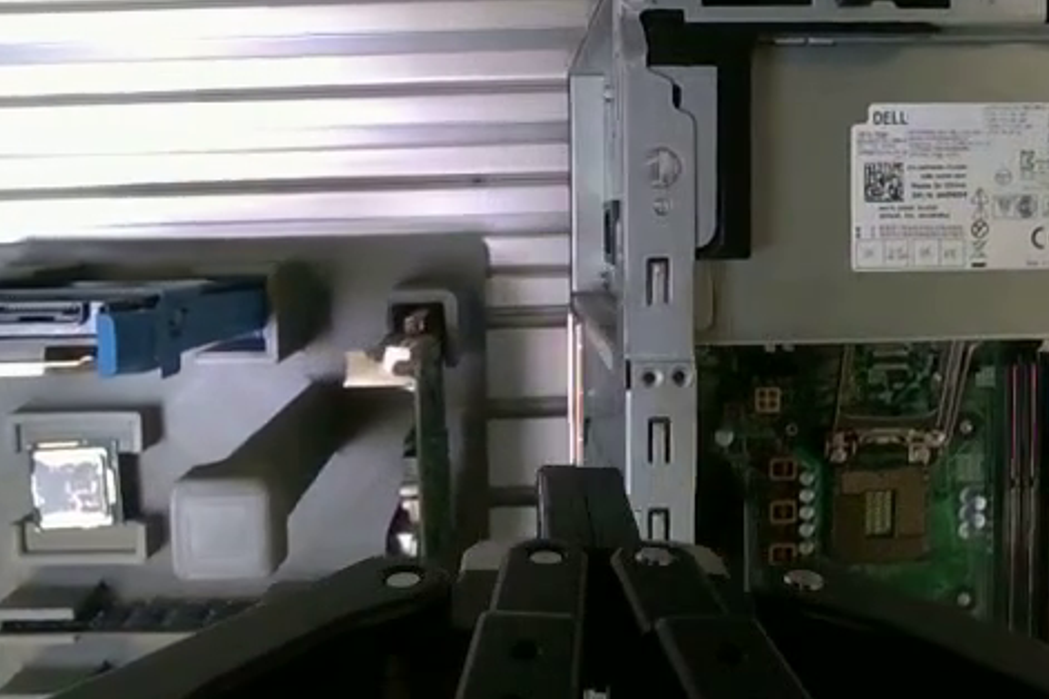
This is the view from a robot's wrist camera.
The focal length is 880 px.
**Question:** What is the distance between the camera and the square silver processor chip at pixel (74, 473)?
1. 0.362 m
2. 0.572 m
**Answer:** 1

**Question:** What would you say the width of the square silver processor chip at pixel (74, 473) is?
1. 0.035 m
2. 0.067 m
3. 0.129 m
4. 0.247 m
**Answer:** 1

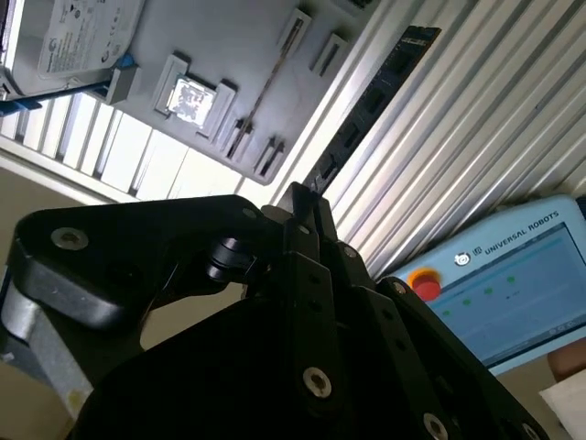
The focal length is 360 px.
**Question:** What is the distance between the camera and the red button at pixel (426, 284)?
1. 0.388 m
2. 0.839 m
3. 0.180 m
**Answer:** 1

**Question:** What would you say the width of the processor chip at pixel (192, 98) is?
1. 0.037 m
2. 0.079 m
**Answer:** 1

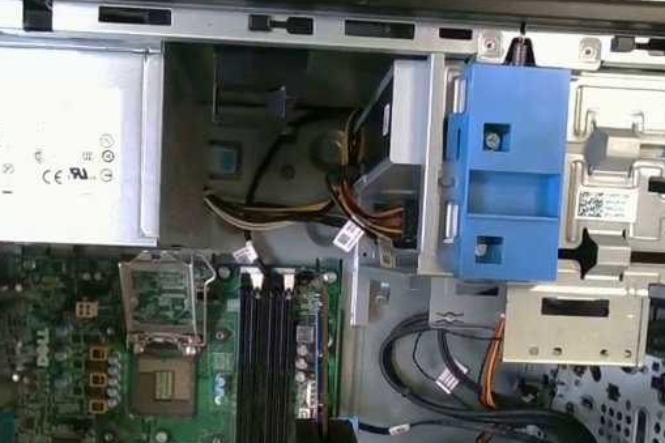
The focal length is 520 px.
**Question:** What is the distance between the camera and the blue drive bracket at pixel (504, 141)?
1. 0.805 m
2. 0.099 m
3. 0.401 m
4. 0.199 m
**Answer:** 4

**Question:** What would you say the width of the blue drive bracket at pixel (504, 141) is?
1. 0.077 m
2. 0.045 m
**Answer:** 2

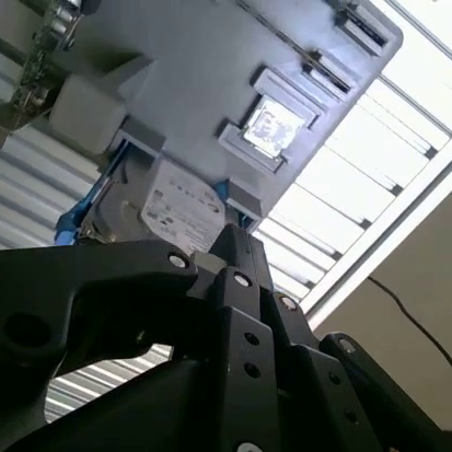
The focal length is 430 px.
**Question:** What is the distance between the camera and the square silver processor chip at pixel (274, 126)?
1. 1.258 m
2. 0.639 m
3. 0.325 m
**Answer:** 3

